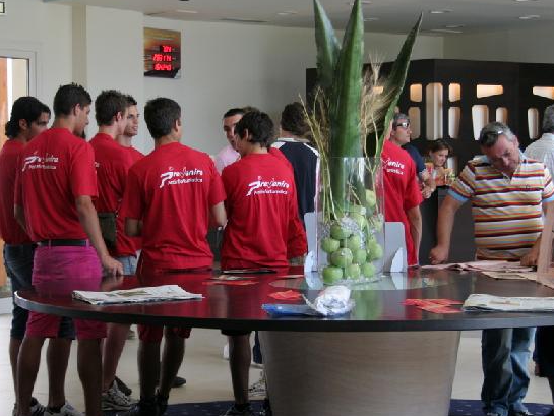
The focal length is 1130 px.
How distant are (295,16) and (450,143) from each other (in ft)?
7.88

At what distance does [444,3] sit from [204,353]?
5.58 m

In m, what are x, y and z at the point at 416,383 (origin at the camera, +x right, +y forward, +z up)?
(0.49, 4.00, -0.62)

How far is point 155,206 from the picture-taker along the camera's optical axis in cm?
526

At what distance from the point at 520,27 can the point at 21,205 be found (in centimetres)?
1032

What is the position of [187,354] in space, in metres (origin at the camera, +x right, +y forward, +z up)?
(-0.61, 7.70, -1.00)

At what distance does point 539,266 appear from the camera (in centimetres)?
444

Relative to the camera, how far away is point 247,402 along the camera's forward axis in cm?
565

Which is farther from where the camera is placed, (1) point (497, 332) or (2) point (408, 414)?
(1) point (497, 332)

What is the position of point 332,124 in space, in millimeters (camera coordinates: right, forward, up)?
(207, 4208, 309)

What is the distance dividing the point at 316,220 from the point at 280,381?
24.2 inches

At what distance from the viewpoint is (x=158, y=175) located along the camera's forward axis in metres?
5.26

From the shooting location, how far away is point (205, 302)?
12.3 feet

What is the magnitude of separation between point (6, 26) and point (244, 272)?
5.92 meters

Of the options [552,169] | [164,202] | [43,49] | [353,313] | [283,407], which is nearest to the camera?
[353,313]

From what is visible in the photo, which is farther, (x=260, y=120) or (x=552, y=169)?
(x=552, y=169)

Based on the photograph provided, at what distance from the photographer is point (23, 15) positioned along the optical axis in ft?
33.4

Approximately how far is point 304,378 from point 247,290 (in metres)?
0.38

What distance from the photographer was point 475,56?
15.4 m

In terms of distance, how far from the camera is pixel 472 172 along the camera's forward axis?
578 cm

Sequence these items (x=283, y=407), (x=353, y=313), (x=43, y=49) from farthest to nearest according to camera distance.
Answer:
(x=43, y=49) > (x=283, y=407) > (x=353, y=313)

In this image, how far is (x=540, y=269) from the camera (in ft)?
14.6

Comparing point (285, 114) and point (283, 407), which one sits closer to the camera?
point (283, 407)
